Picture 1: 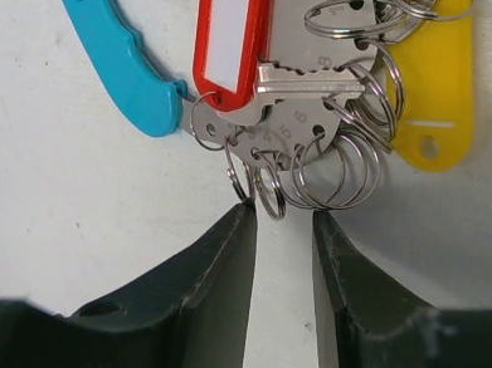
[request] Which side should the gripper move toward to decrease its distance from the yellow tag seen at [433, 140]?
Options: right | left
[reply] right
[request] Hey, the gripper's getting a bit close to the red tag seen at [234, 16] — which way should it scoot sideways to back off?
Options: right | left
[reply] right
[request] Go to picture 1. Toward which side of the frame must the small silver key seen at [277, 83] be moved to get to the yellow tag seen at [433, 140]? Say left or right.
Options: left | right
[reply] right
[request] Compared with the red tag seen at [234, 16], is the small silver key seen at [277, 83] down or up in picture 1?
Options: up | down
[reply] down
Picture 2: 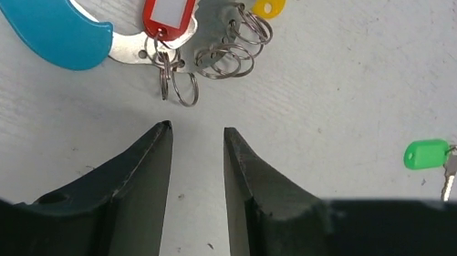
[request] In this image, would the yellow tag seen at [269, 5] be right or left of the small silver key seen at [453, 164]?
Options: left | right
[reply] left
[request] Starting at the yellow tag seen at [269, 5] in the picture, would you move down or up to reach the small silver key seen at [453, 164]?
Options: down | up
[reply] down
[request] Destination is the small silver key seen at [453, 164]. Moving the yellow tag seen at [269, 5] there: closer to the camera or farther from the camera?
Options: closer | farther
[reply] farther
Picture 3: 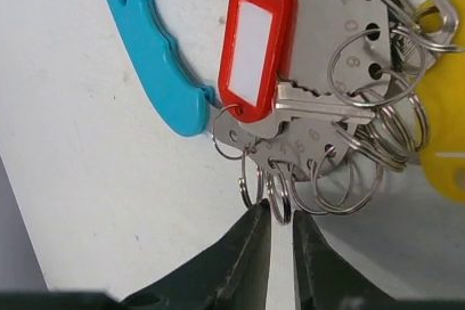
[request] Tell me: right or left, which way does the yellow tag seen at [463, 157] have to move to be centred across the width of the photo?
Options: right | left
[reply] left
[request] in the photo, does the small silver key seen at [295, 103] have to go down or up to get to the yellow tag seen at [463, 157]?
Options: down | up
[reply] down
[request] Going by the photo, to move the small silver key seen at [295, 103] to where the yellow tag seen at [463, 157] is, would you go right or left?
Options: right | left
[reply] right
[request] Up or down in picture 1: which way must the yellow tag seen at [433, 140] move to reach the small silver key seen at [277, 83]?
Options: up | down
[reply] up
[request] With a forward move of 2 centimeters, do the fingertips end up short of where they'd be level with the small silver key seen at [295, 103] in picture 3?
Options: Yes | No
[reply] No
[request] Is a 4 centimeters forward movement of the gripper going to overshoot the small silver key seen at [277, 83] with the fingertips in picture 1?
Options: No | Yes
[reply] Yes
